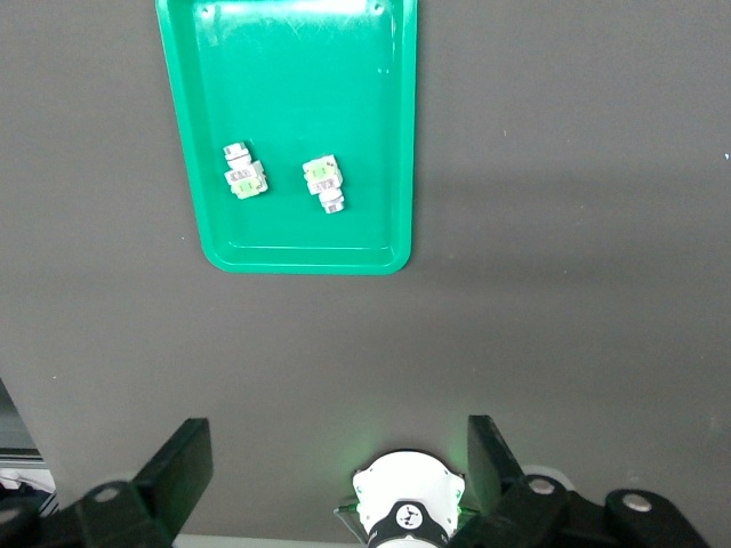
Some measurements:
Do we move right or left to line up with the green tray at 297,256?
Left
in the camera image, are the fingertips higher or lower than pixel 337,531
Higher
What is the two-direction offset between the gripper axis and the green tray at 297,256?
Left 3.2 inches, up 2.2 inches
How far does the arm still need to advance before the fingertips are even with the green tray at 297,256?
~16.3 inches
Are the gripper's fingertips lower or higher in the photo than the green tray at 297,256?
Lower
